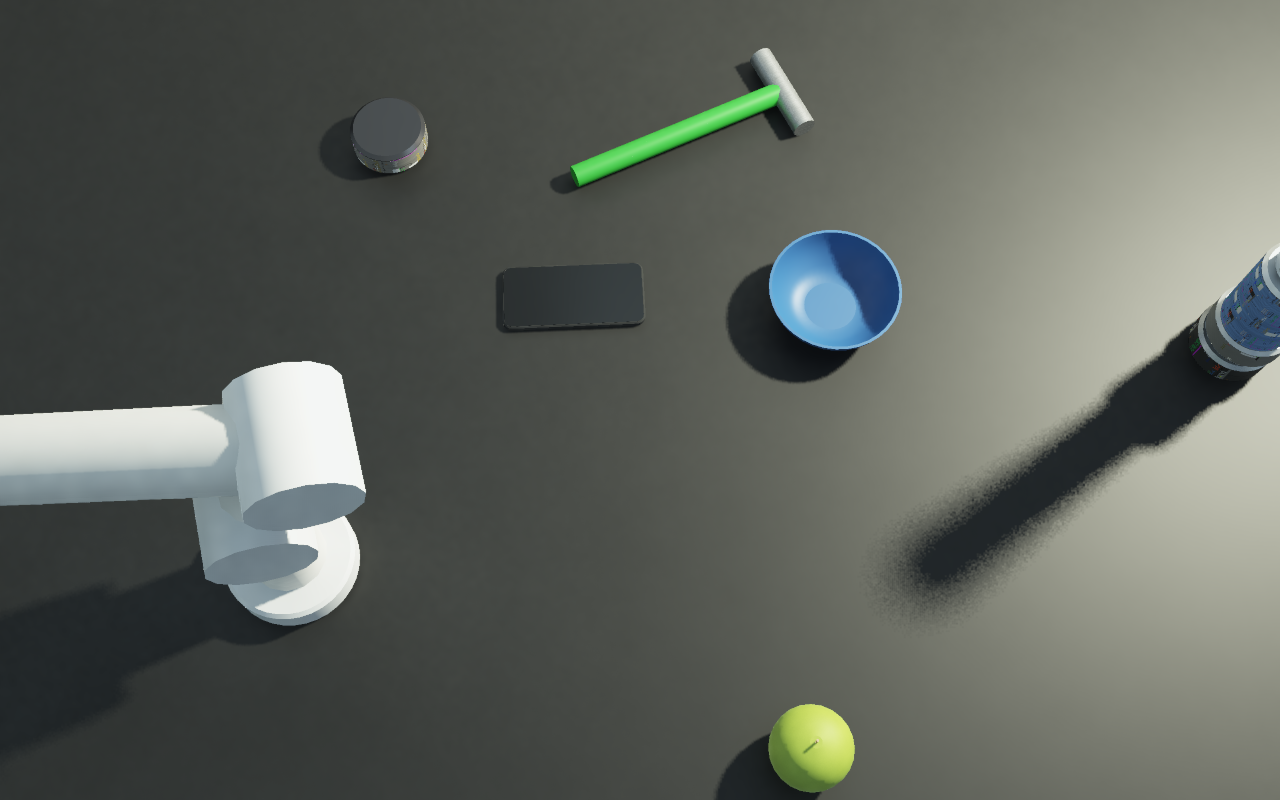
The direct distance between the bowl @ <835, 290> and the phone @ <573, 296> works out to 0.29 meters.
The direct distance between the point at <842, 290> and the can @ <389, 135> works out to 0.54 meters.
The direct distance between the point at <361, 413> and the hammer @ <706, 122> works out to 0.51 meters.
